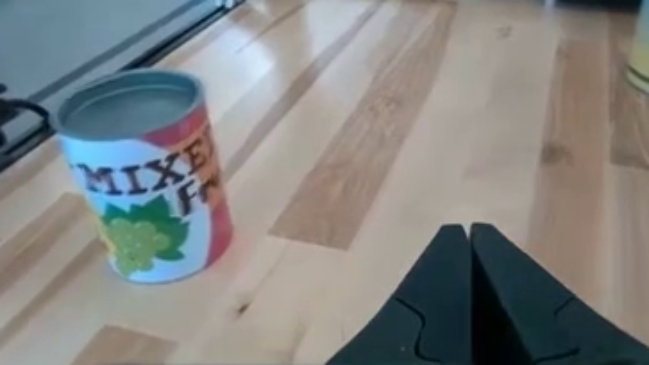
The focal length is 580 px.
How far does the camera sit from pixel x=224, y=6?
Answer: About 0.593 m.
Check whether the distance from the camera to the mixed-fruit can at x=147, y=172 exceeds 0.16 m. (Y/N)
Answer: Y.
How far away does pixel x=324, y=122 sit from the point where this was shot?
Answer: About 0.405 m.
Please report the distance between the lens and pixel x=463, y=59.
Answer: About 0.468 m.
